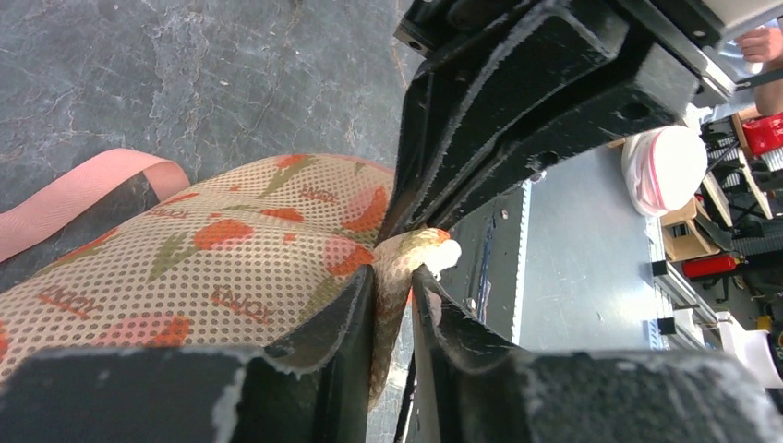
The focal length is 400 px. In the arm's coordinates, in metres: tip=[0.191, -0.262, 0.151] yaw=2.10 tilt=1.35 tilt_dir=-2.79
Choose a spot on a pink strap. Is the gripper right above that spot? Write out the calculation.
Pink strap: pixel (55, 205)
Spot straight below the gripper: (259, 324)
Gap right in the image ≈ -0.115 m
Gap up in the image ≈ 0.049 m
Image right, in the arm's axes = (cos(yaw), sin(yaw)) = (cos(2.10), sin(2.10)) = (-0.505, 0.863)
Image up, in the arm's axes = (-sin(yaw), cos(yaw)) = (-0.863, -0.505)
Move = gap right × image right + gap up × image up = -0.115 × (-0.505, 0.863) + 0.049 × (-0.863, -0.505) = (0.016, -0.124) m
Target = tip + move = (0.191, -0.262) + (0.016, -0.124) = (0.207, -0.386) m
Distance to move = √(0.016² + (-0.124)²) = 0.125 m
Lined up (within 0.02 m)? 0.125 ≥ 0.02, so no
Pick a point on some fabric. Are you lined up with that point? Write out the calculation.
Fabric: pixel (219, 268)
Spot straight below the gripper: (259, 324)
Gap right in the image ≈ -0.053 m
Gap up in the image ≈ 0.001 m
Image right, in the arm's axes = (cos(yaw), sin(yaw)) = (cos(2.10), sin(2.10)) = (-0.505, 0.863)
Image up, in the arm's axes = (-sin(yaw), cos(yaw)) = (-0.863, -0.505)
Move = gap right × image right + gap up × image up = -0.053 × (-0.505, 0.863) + 0.001 × (-0.863, -0.505) = (0.026, -0.046) m
Target = tip + move = (0.191, -0.262) + (0.026, -0.046) = (0.217, -0.308) m
Distance to move = √(0.026² + (-0.046)²) = 0.053 m
Lined up (within 0.02 m)? 0.053 ≥ 0.02, so no
